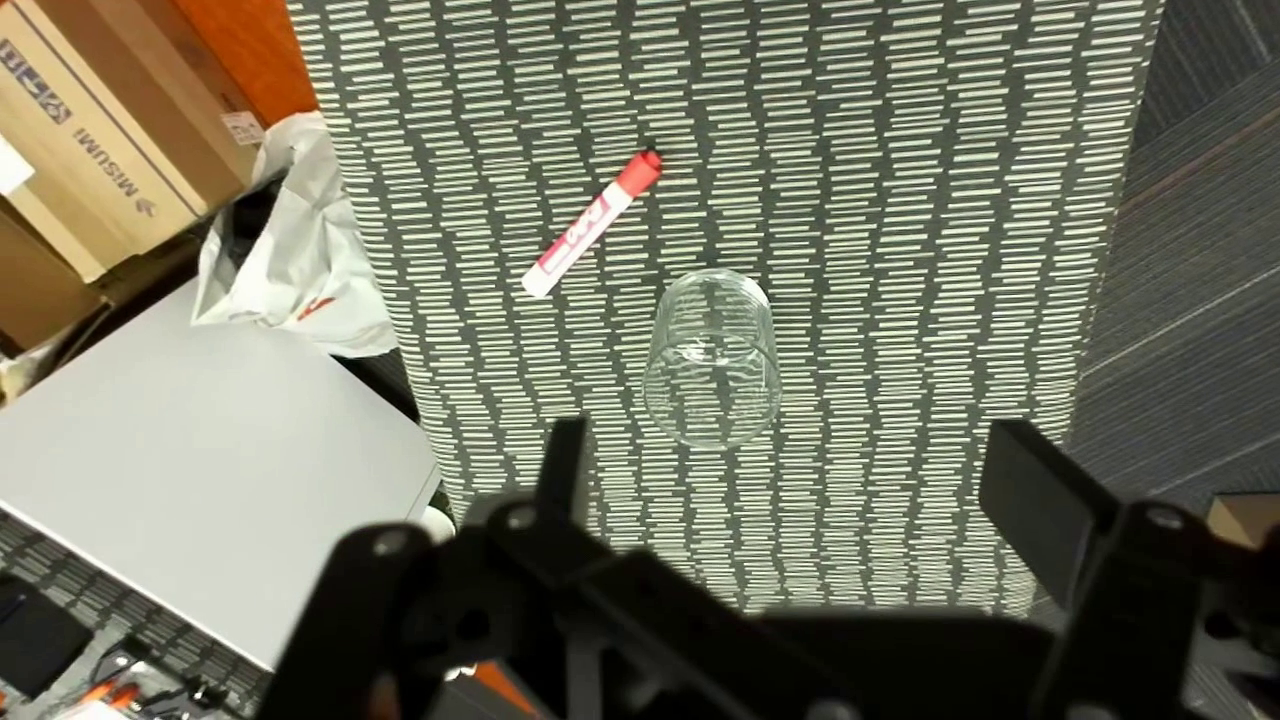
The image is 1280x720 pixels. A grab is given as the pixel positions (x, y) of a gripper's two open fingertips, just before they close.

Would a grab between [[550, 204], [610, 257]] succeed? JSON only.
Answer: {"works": true}

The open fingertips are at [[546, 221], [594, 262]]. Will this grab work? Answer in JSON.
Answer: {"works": true}

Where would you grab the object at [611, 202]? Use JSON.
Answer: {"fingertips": [[568, 200], [614, 240]]}

